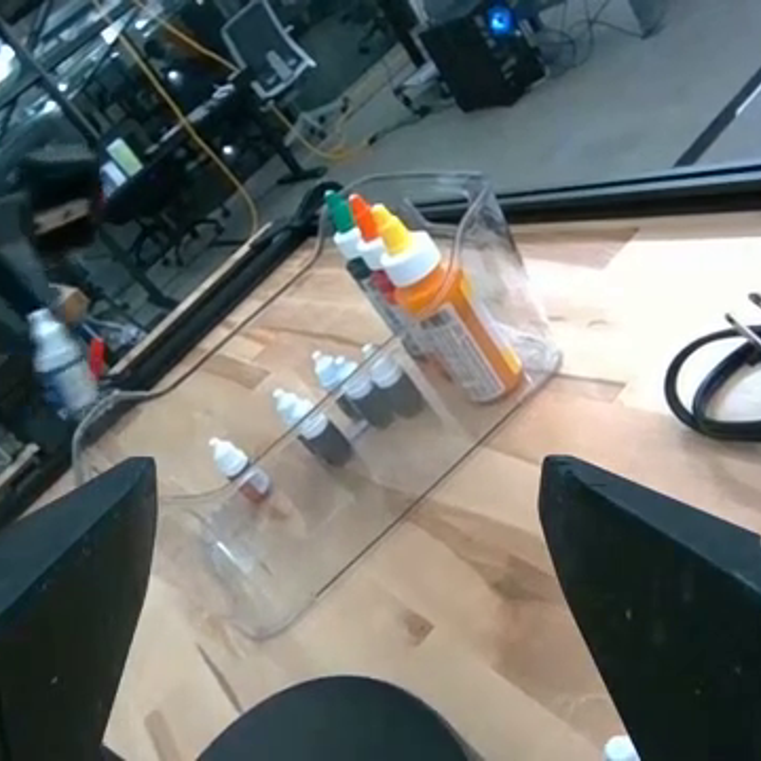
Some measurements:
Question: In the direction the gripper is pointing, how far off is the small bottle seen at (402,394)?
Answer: Around 256 mm forward.

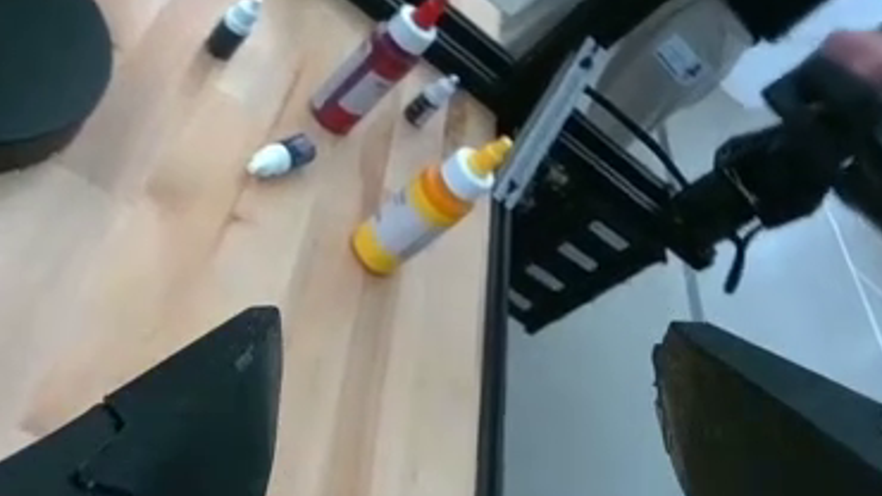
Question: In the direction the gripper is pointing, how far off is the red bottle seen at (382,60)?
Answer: Around 382 mm forward.

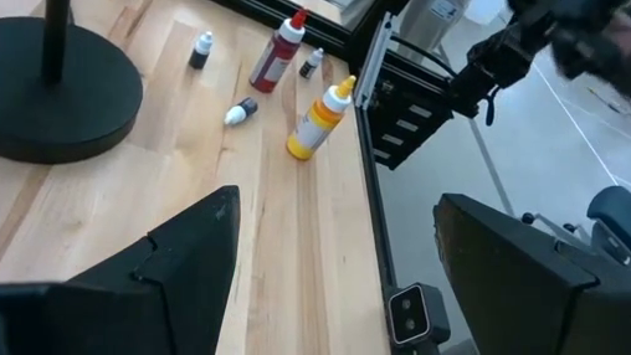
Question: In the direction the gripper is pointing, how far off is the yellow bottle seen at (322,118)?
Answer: Around 311 mm forward.

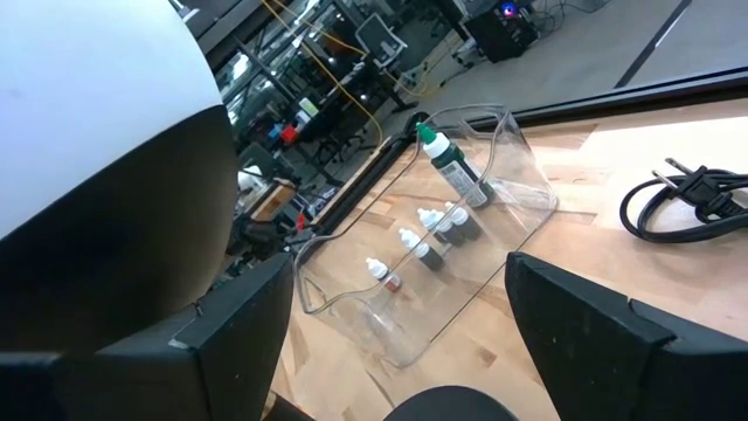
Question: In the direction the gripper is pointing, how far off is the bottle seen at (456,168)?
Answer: Around 281 mm forward.

